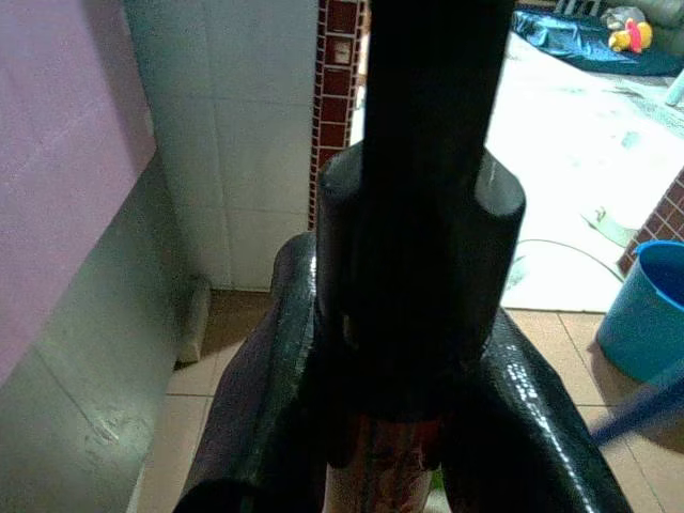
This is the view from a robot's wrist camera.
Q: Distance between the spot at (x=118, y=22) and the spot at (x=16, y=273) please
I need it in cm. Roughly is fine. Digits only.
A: 36
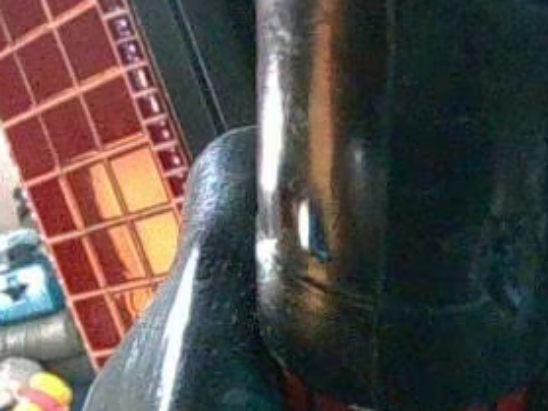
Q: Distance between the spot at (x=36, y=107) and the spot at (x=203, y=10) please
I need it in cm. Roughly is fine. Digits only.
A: 14
